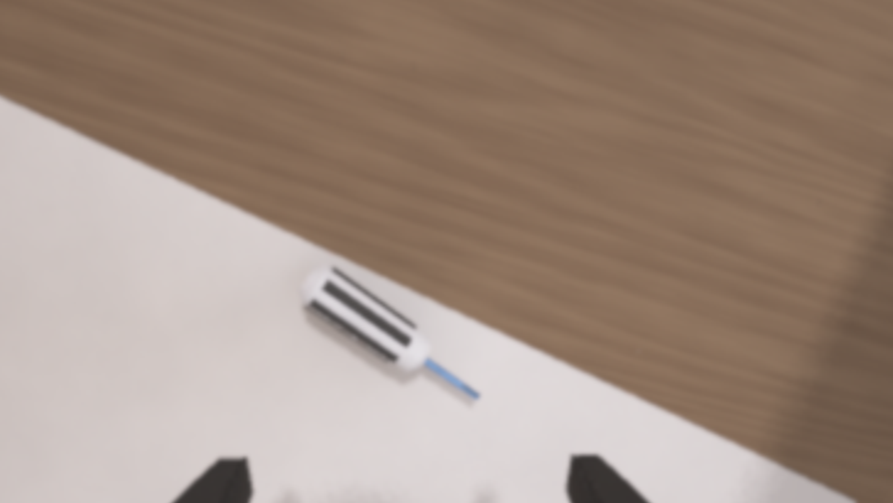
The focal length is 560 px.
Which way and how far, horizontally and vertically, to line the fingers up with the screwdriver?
I'd say 1.4 cm left and 0.6 cm up.
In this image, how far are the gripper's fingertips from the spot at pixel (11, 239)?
Something like 17.7 cm.
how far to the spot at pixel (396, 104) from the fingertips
That's about 12.3 cm.
